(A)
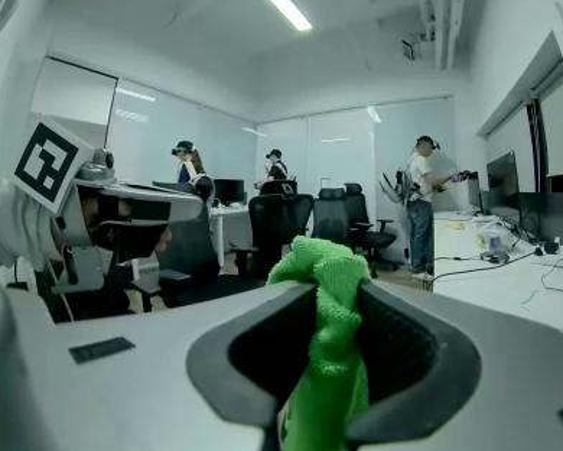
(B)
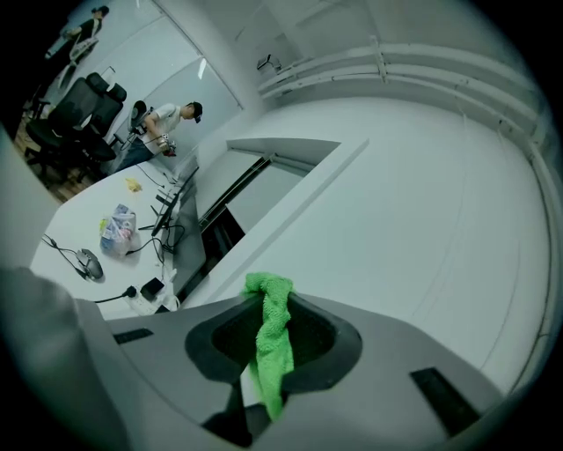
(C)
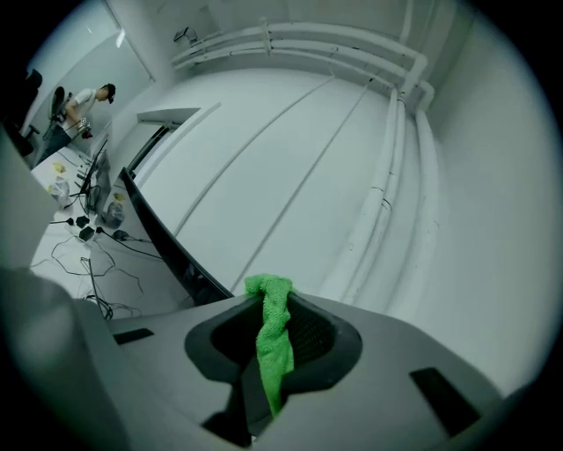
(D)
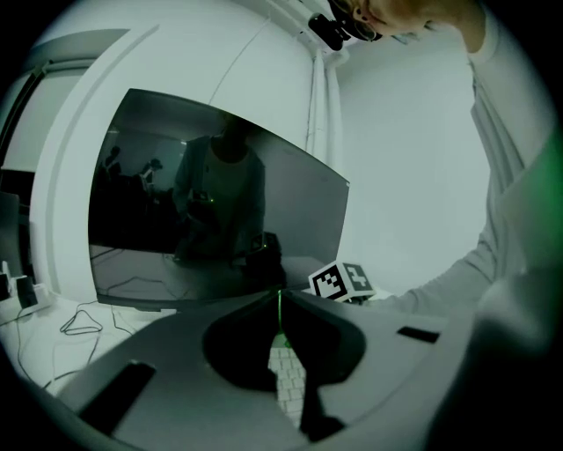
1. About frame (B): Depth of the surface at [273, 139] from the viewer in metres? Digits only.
0.98
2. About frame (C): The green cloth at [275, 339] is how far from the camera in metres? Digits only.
0.09
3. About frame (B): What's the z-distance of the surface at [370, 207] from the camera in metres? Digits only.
0.37
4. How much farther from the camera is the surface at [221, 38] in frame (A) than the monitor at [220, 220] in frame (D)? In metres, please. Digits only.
2.78
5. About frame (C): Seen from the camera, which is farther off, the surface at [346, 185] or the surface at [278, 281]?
surface at [346, 185]
